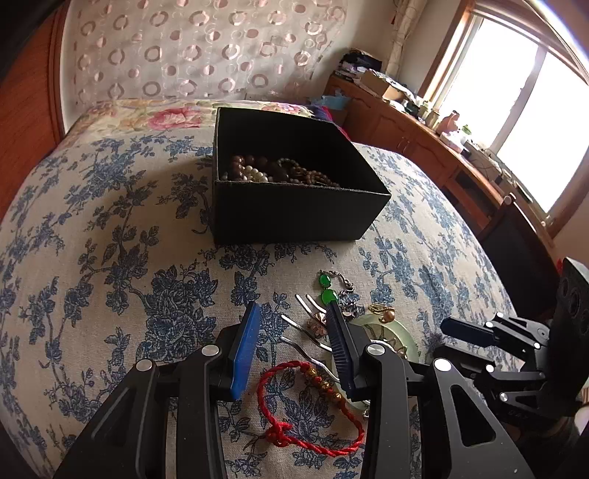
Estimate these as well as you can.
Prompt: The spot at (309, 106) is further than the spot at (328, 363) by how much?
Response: The spot at (309, 106) sits 44.4 inches further back.

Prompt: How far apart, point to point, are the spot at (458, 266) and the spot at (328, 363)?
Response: About 8.9 inches.

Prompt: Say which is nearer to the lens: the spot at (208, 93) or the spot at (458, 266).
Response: Closer: the spot at (458, 266)

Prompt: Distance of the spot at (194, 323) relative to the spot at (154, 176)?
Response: Roughly 5.9 inches.

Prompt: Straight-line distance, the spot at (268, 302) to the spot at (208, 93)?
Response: That's roughly 80.6 inches.

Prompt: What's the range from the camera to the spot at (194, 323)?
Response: Somewhere near 4.7 inches.

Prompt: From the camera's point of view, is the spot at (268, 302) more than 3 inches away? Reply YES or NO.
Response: YES

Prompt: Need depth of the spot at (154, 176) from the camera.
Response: The spot at (154, 176) sits about 7.1 inches away.

